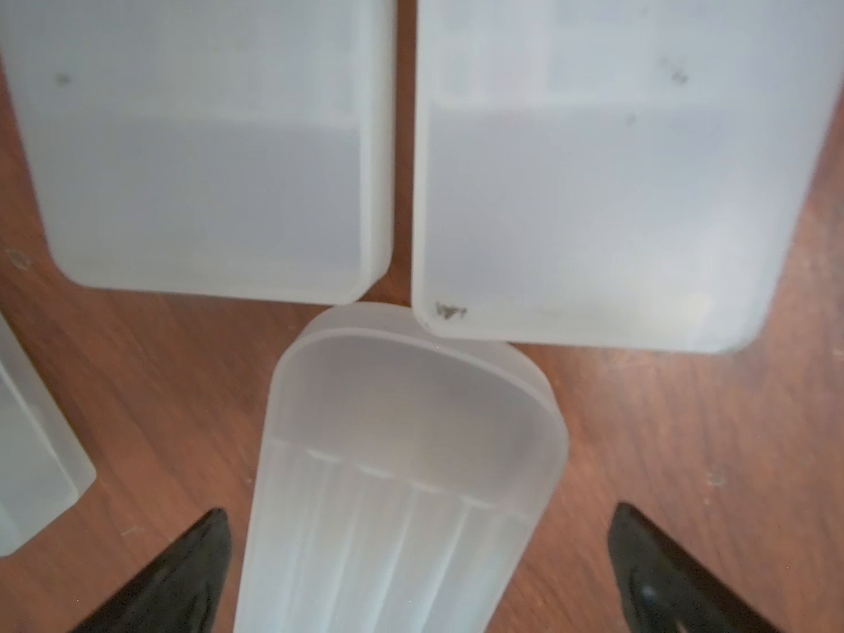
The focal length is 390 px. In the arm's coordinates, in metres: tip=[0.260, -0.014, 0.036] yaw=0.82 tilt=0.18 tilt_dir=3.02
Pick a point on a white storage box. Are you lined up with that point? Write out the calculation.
White storage box: pixel (200, 67)
Going straight down, the gripper lands at: (429, 476)
Gap right in the picture ≈ -0.040 m
Gap up in the picture ≈ 0.093 m
Picture right, in the arm's axes = (cos(yaw), sin(yaw)) = (cos(0.82), sin(0.82)) = (0.682, 0.731)
Picture up, in the arm's axes = (-sin(yaw), cos(yaw)) = (-0.731, 0.682)
Move = gap right × picture right + gap up × picture up = -0.040 × (0.682, 0.731) + 0.093 × (-0.731, 0.682) = (-0.095, 0.034) m
Target = tip + move = (0.260, -0.014) + (-0.095, 0.034) = (0.165, 0.020) m
Length of the move = √((-0.095)² + 0.034²) = 0.101 m
Lined up (within 0.02 m)? 0.101 ≥ 0.02, so no
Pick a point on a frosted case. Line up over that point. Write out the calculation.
Frosted case: pixel (629, 77)
Going straight down, the gripper lands at: (429, 476)
Gap right in the picture ≈ 0.034 m
Gap up in the picture ≈ 0.091 m
Picture right, in the arm's axes = (cos(yaw), sin(yaw)) = (cos(0.82), sin(0.82)) = (0.682, 0.731)
Picture up, in the arm's axes = (-sin(yaw), cos(yaw)) = (-0.731, 0.682)
Move = gap right × picture right + gap up × picture up = 0.034 × (0.682, 0.731) + 0.091 × (-0.731, 0.682) = (-0.043, 0.087) m
Target = tip + move = (0.260, -0.014) + (-0.043, 0.087) = (0.217, 0.073) m
Length of the move = √((-0.043)² + 0.087²) = 0.097 m
Lined up before moving (within 0.02 m)? 0.097 ≥ 0.02, so no
